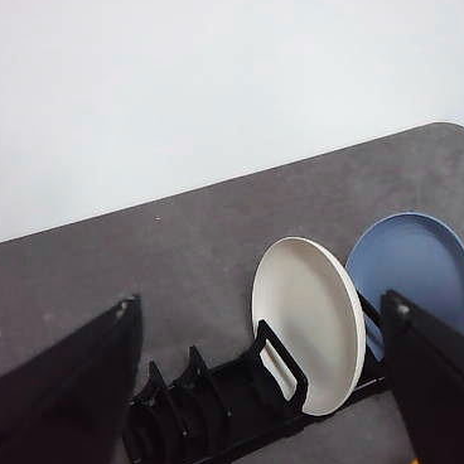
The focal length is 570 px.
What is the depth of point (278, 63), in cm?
100.5
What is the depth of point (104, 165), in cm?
94.7
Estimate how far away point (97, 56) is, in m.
0.845
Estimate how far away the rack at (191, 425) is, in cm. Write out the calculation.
Physical span: about 20.4 cm
Edge pixels: (124, 443), (296, 364)
Span in pixels = sqrt((296 - 124)^2 + (443 - 364)^2) = 189 px
Distance = focal length * physical span / span in pixels = 570 * 20.4 / 189 = 61.5 cm
